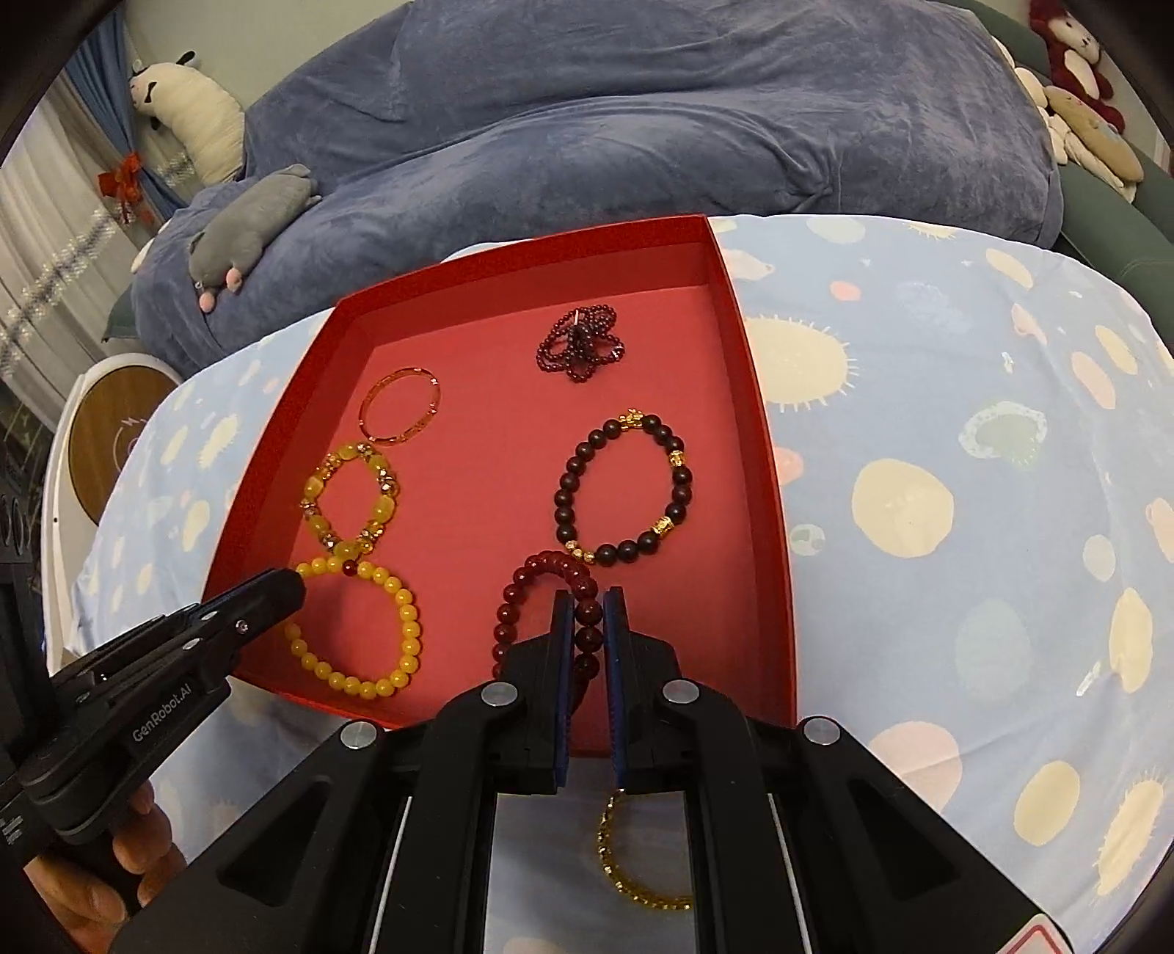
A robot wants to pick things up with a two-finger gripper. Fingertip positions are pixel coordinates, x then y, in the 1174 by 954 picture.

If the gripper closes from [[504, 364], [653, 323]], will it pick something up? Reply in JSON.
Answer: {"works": true}

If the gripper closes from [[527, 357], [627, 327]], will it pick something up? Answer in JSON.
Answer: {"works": true}

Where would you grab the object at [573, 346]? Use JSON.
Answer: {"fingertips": [[522, 354], [635, 329]]}

